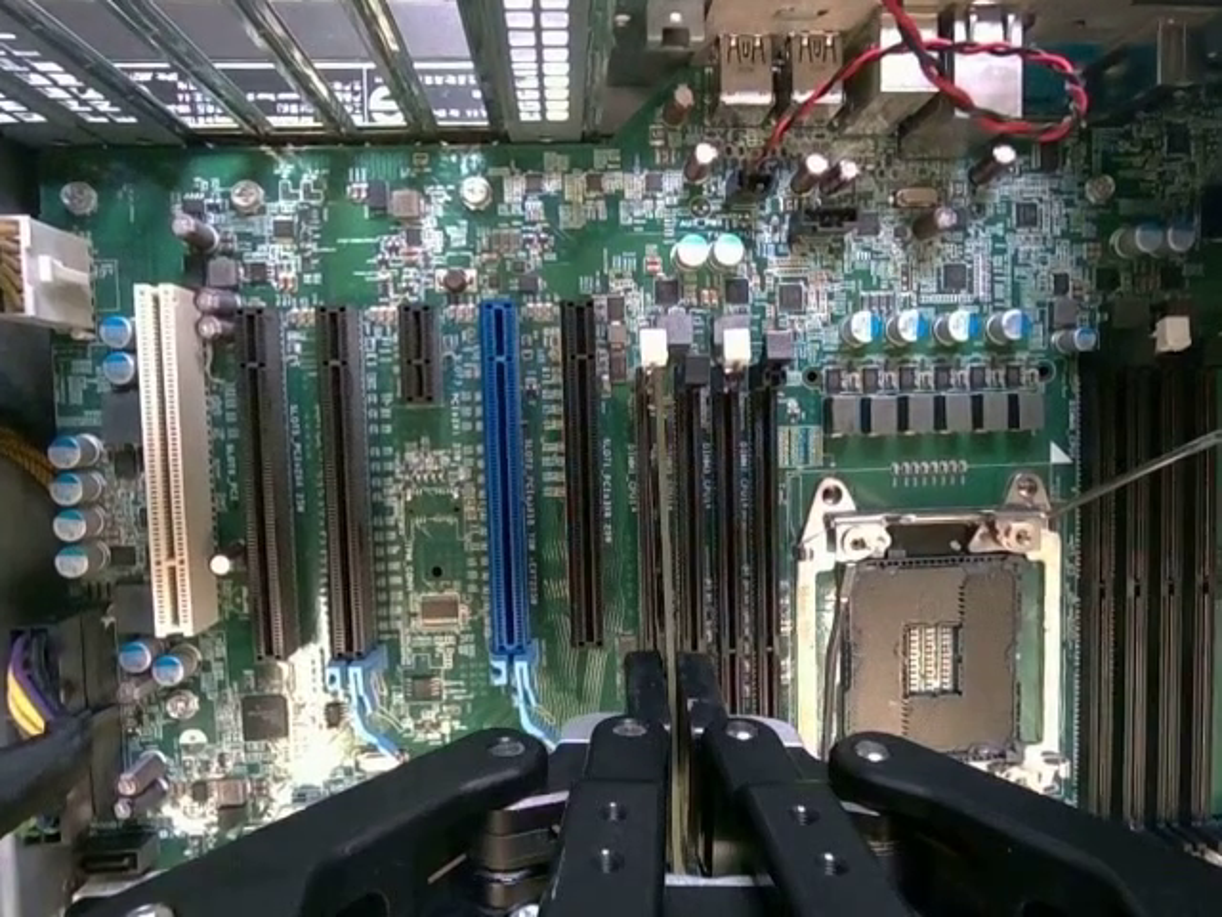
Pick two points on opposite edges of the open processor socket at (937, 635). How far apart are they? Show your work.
True size ≈ 7.7 cm
Edges: (797, 639), (1061, 632)
Size in pixels = √((1061 − 797)² + (639 − 632)²) = 264 px
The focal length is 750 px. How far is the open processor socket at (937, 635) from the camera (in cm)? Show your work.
Distance from the camera = focal length × true size / size in pixels = 750 × 7.7 / 264 = 21.9 cm
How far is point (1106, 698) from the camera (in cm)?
21.5
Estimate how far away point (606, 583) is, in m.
0.20
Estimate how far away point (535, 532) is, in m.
0.20
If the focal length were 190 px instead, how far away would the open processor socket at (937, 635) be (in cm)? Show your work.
Distance from the camera = focal length × true size / size in pixels = 190 × 7.7 / 264 = 5.5 cm
